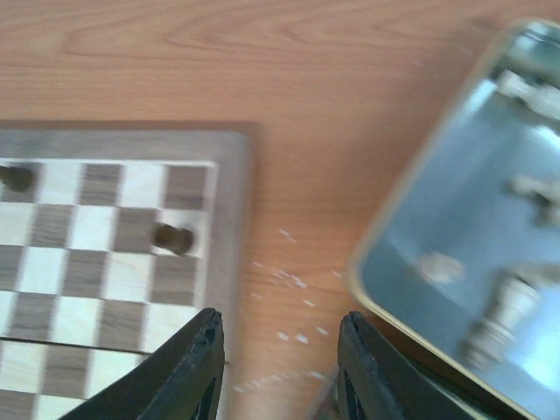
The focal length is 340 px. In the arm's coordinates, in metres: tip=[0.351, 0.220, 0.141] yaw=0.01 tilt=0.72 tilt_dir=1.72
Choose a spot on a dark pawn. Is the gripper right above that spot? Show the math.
Dark pawn: at (176, 240)
Spot straight below the gripper: (311, 304)
Offset right in the image ~ -0.076 m
Offset up in the image ~ 0.038 m
Image right, in the arm's axes = (cos(yaw), sin(yaw)) = (cos(0.01), sin(0.01)) = (1.000, 0.010)
Image up, in the arm's axes = (-sin(yaw), cos(yaw)) = (-0.010, 1.000)
Move = offset right * image right + offset up * image up = -0.076 * (1.000, 0.010) + 0.038 * (-0.010, 1.000) = (-0.076, 0.037) m
Target = tip + move = (0.351, 0.220) + (-0.076, 0.037) = (0.275, 0.257) m
Distance to move = sqrt((-0.076)**2 + 0.037**2) = 0.085 m
Lined up (within 0.02 m)? 0.085 >= 0.02, so no
